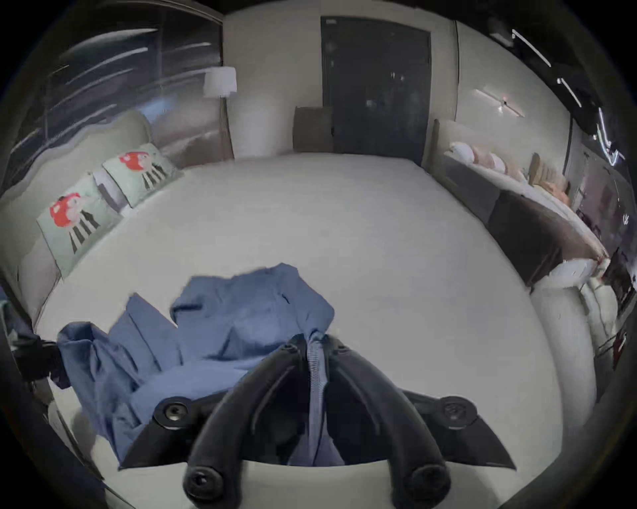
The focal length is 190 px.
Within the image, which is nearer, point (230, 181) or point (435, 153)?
point (230, 181)

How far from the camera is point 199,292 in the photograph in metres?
0.242

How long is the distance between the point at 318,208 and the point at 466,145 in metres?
2.525

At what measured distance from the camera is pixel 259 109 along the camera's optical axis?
195.0 cm

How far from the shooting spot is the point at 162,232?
0.419m

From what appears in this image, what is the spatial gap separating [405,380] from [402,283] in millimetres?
154

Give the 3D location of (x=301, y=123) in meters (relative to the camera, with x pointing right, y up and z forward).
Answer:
(-0.163, 1.234, 1.481)

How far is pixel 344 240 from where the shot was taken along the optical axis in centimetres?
36.7

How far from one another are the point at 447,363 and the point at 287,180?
2.241 ft

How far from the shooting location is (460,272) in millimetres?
296

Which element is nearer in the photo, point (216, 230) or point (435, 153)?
point (216, 230)

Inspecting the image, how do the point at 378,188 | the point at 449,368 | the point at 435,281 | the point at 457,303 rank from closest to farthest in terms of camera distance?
the point at 449,368 < the point at 457,303 < the point at 435,281 < the point at 378,188

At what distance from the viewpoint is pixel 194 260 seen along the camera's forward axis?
327 millimetres

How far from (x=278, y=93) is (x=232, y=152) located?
106.9cm

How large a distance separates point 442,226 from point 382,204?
174mm

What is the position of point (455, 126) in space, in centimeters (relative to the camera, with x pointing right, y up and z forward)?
(183.4, 173.1, 168.5)

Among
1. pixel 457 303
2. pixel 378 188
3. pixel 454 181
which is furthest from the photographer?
pixel 454 181

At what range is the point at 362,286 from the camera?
0.282 meters

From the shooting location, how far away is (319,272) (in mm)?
304

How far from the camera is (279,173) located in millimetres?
725

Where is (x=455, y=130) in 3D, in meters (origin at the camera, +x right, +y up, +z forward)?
(1.826, 1.679, 1.700)

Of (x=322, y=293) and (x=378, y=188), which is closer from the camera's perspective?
(x=322, y=293)

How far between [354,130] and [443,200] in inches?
86.03
